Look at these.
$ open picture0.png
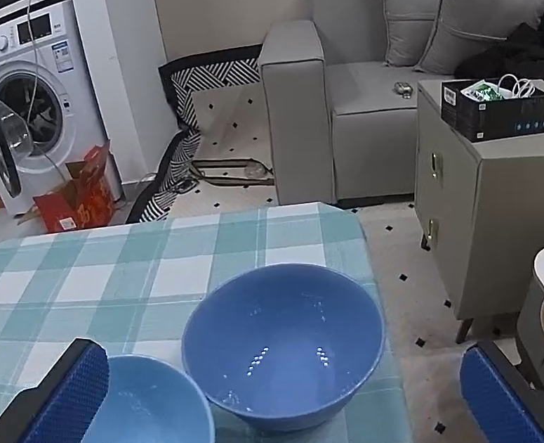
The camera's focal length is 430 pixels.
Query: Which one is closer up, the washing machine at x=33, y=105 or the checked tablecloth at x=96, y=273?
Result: Between the washing machine at x=33, y=105 and the checked tablecloth at x=96, y=273, the one more in the foreground is the checked tablecloth.
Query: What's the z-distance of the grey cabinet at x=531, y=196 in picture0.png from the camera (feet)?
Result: The camera is separated from the grey cabinet at x=531, y=196 in picture0.png by 2.1 ft.
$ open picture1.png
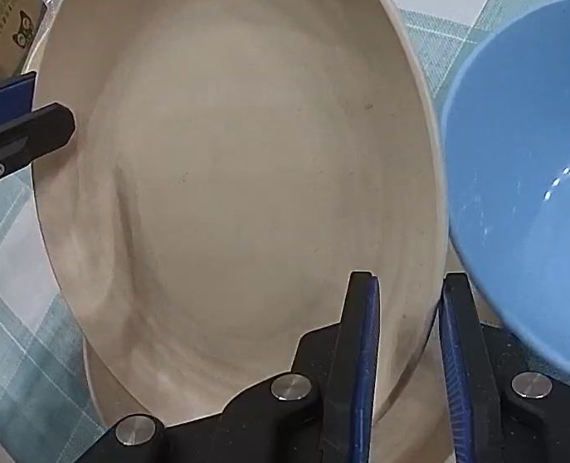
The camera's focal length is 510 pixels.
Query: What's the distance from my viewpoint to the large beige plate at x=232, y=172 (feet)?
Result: Along the camera's viewing axis, the large beige plate at x=232, y=172 is 0.5 ft out.
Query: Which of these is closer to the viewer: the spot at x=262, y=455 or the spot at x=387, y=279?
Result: Out of the spot at x=262, y=455 and the spot at x=387, y=279, closest to the camera is the spot at x=262, y=455.
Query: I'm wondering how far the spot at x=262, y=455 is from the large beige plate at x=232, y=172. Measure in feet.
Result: The distance separating the large beige plate at x=232, y=172 and the spot at x=262, y=455 is roughly 0.4 ft.
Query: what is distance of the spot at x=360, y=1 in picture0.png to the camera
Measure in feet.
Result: The spot at x=360, y=1 in picture0.png sits 5.2 ft from the camera.
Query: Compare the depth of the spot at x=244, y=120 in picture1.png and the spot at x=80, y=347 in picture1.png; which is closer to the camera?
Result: In the depth comparison of the spot at x=244, y=120 in picture1.png and the spot at x=80, y=347 in picture1.png, the closer one is the spot at x=244, y=120 in picture1.png.
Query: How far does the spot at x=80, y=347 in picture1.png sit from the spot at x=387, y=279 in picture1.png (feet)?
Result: The distance from the spot at x=387, y=279 in picture1.png to the spot at x=80, y=347 in picture1.png is 0.7 ft.
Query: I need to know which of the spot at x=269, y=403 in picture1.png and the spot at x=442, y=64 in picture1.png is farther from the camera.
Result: Comparing the spot at x=442, y=64 in picture1.png and the spot at x=269, y=403 in picture1.png, the more distant object is the spot at x=442, y=64 in picture1.png.
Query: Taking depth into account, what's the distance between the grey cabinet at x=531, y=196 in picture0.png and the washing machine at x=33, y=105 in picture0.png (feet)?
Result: The Euclidean distance from the grey cabinet at x=531, y=196 in picture0.png to the washing machine at x=33, y=105 in picture0.png measures 5.4 ft.
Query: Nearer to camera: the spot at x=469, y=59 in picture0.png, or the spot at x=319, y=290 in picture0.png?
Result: Looking at the spot at x=469, y=59 in picture0.png and the spot at x=319, y=290 in picture0.png, what sits nearer the lens is the spot at x=319, y=290 in picture0.png.
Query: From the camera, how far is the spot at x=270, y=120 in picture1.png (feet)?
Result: The distance from the camera to the spot at x=270, y=120 in picture1.png is 0.5 ft.
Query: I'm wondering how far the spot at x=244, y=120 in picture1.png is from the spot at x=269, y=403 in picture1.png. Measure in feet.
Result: The spot at x=244, y=120 in picture1.png lies at a distance from the spot at x=269, y=403 in picture1.png of about 0.3 ft.
